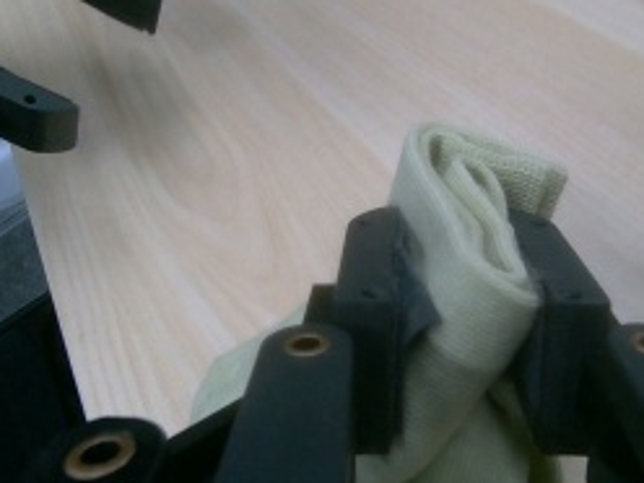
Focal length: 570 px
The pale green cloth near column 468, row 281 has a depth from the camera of 77 mm.
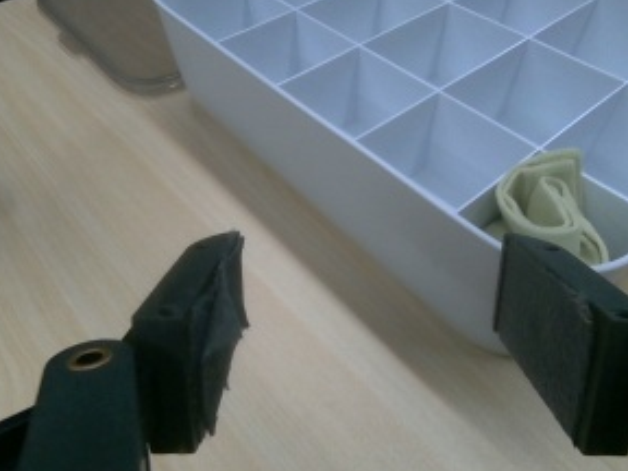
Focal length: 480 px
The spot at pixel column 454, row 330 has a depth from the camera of 221 mm.
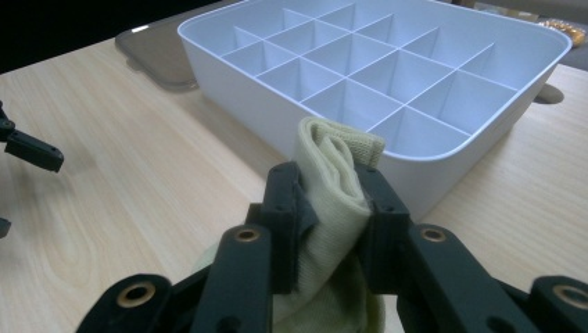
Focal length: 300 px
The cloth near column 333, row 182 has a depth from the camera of 85 mm.
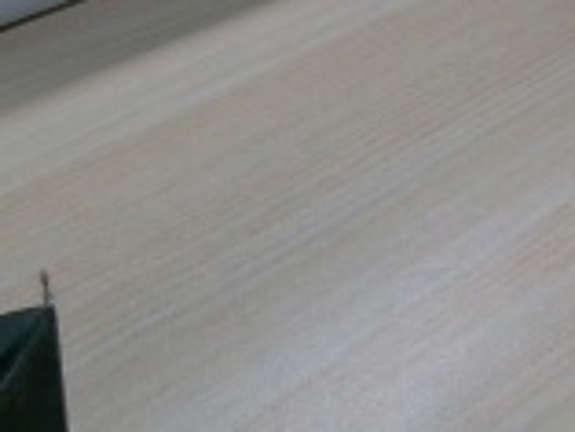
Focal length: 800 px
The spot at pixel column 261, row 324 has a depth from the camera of 165 mm.
